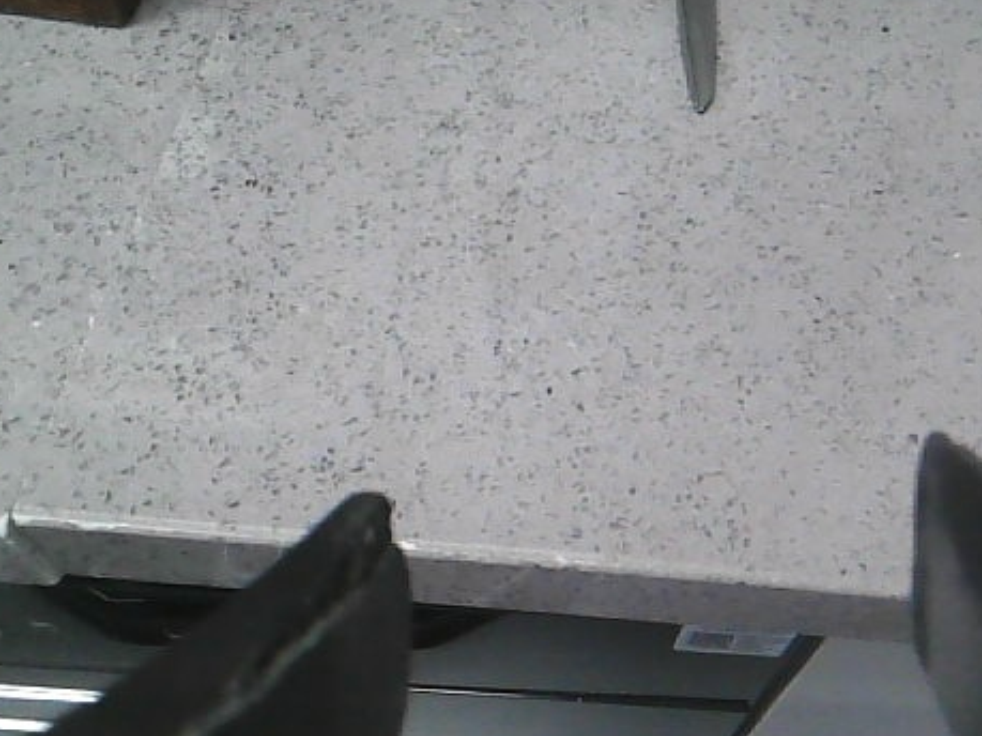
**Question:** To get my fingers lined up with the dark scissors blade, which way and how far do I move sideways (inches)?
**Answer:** right by 0.5 inches

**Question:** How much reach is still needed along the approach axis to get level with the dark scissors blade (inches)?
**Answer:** 11.6 inches

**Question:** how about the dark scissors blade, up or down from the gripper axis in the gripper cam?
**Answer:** up

